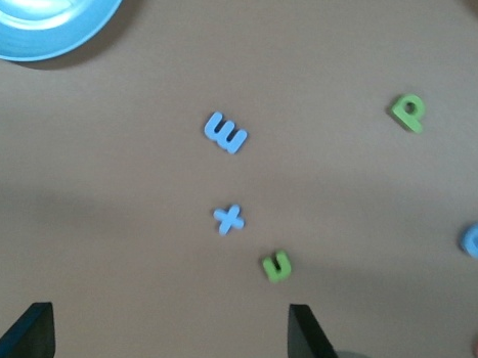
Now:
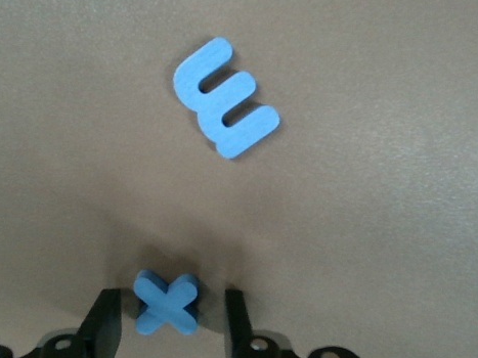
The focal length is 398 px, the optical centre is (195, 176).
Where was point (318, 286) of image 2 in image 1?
[283, 189]
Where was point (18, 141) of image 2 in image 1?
[151, 172]
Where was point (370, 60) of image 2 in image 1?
[269, 100]
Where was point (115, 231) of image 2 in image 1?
[198, 194]
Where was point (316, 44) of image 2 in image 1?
[248, 101]
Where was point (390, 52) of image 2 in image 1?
[275, 95]
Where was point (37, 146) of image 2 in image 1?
[159, 171]
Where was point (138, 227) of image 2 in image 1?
[206, 189]
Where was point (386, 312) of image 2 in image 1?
[313, 190]
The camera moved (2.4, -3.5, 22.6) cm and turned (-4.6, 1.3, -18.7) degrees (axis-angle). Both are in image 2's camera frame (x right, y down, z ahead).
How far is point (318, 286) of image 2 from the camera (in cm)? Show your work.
Match in image 1: (283, 189)
Lens distortion: small
With the camera's turn undone = (283, 189) rotated by (4.6, -1.3, 18.7) degrees = (270, 184)
Disparity in y = 184 − 286 = -102 px
Pixels from centre = 184 − 176 = 8 px
Depth = (focal length × move down − pixels from centre × move ahead) / disparity = (398 × (-3.5) − 8 × 22.6) / (-102) = (-1393 − 180.8) / (-102) = -1573.8 / (-102) = 15.4 cm
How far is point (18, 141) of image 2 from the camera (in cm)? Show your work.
Match in image 1: (151, 172)
Lens distortion: small
With the camera's turn undone = (151, 172) rotated by (4.6, -1.3, 18.7) degrees = (151, 125)
Disparity in x = 151 − 18 = 133 px
Pixels from centre = 151 − 195 = -44 px
Depth = (focal length × move right − pixels from centre × move ahead) / disparity = (398 × 2.4 − (-44) × 22.6) / 133 = (955.2 − (-994.4)) / 133 = 1949.6 / 133 = 14.7 cm
